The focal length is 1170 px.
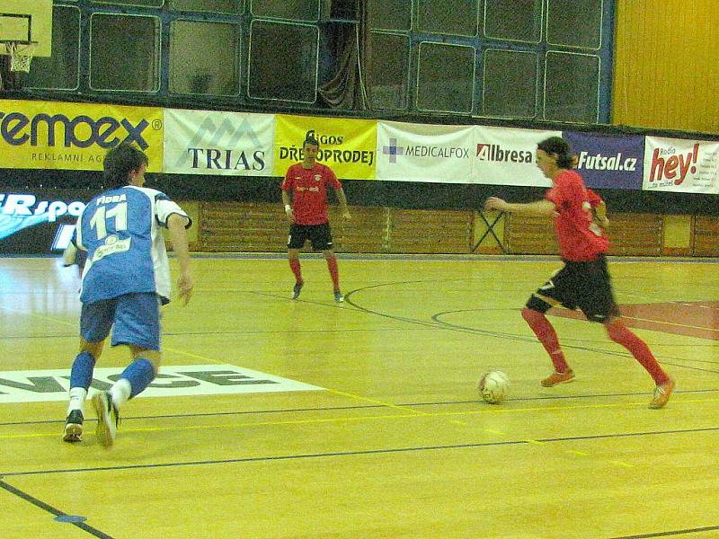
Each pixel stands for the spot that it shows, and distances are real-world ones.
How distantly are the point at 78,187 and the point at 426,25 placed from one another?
886cm

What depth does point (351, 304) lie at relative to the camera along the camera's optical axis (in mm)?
14625

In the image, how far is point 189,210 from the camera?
23.7 meters

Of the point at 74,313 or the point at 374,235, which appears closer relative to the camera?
the point at 74,313

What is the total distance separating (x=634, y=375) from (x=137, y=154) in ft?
16.0

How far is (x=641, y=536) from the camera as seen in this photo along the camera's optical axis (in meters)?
4.63

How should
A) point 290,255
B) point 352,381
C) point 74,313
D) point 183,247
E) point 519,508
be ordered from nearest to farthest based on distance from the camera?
point 519,508 < point 183,247 < point 352,381 < point 74,313 < point 290,255

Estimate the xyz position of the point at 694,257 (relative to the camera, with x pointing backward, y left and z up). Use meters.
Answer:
(-29.06, -8.33, 0.30)

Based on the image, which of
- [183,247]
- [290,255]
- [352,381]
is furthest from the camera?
[290,255]

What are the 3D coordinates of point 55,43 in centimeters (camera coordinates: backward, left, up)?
(-2269, 591, 439)

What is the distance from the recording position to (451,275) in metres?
20.4

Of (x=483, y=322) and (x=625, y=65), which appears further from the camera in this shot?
(x=625, y=65)

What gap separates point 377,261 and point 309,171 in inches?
320

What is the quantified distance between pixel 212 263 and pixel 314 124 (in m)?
4.66

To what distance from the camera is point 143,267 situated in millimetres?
6145

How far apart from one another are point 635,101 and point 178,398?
74.9ft

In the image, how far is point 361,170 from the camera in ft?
81.3

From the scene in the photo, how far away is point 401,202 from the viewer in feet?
83.1

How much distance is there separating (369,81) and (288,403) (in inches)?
719

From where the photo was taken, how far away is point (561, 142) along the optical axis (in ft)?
26.9

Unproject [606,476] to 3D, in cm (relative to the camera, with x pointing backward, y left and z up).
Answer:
(-576, -122, -102)

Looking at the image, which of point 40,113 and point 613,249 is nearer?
point 40,113

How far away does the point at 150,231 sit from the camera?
6.23m
